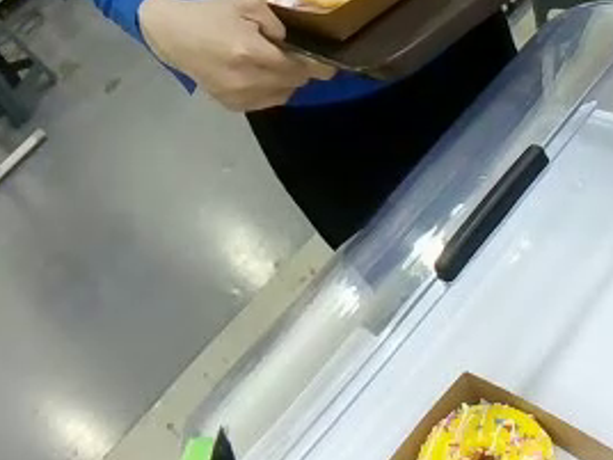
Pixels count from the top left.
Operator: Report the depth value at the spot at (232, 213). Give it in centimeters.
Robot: 239.2 cm
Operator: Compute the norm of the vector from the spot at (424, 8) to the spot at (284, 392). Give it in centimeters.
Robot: 31.9 cm
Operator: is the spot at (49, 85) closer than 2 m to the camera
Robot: no
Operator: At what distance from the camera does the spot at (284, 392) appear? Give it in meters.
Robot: 0.436 m
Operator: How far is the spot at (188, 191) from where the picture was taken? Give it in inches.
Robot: 100.3 in
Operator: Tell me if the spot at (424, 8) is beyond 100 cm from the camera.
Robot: no
